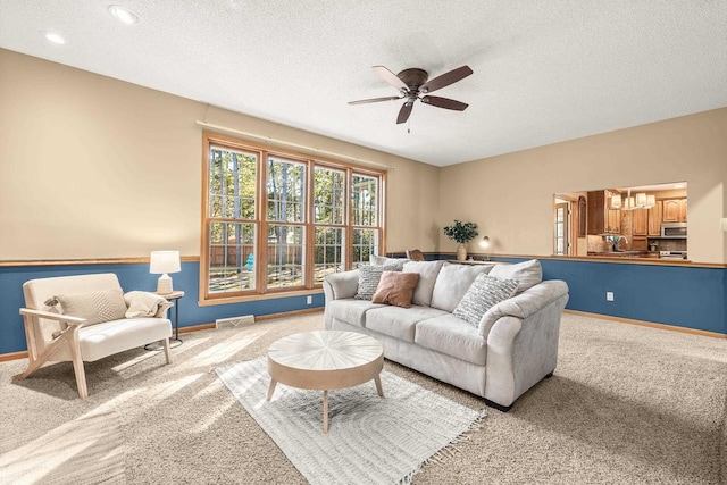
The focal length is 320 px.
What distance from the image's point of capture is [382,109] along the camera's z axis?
4.03 m

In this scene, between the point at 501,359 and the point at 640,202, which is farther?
the point at 640,202

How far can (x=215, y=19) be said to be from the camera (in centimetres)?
241

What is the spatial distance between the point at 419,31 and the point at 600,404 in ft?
9.91

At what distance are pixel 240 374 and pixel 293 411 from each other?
0.81 metres

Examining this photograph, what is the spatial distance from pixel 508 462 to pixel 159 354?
3.06 metres

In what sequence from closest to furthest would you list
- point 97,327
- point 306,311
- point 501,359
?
point 501,359 < point 97,327 < point 306,311

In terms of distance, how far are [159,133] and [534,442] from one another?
446 cm

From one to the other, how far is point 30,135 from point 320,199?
331 cm

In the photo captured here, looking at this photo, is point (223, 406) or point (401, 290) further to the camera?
point (401, 290)

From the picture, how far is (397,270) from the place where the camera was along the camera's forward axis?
369cm

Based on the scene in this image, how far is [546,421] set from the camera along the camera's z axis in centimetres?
205

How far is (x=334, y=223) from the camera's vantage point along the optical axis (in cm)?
543

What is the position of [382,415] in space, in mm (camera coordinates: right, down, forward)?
(120, 1107, 2082)

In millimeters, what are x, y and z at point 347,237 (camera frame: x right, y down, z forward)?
(-281, -78, 5539)

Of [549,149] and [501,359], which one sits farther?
[549,149]

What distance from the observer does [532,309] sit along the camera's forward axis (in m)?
2.22

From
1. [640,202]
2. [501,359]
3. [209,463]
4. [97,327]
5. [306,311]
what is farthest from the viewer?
[640,202]

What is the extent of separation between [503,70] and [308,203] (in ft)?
10.2

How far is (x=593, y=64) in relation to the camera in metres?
2.93

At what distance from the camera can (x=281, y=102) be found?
3.88 metres

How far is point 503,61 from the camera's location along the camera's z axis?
2.93m

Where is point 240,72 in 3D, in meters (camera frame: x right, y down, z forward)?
(-1.20, -1.66, 3.17)
